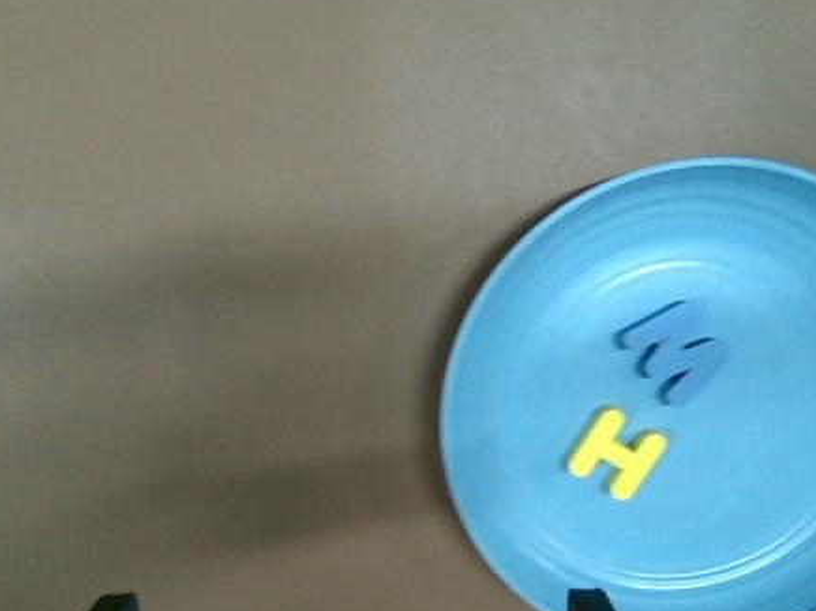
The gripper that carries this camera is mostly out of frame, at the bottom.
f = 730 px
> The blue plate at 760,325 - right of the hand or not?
Yes.
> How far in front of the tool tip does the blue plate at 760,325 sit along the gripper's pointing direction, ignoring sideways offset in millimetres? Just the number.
131
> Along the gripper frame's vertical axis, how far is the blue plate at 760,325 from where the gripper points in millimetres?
49 up
